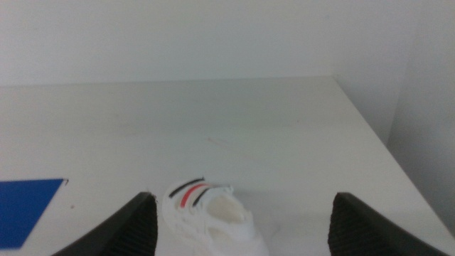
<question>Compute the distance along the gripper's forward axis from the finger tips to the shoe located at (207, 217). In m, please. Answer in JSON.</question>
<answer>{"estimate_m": 0.122}</answer>
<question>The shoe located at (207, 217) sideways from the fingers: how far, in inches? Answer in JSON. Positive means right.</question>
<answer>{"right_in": -0.9}</answer>
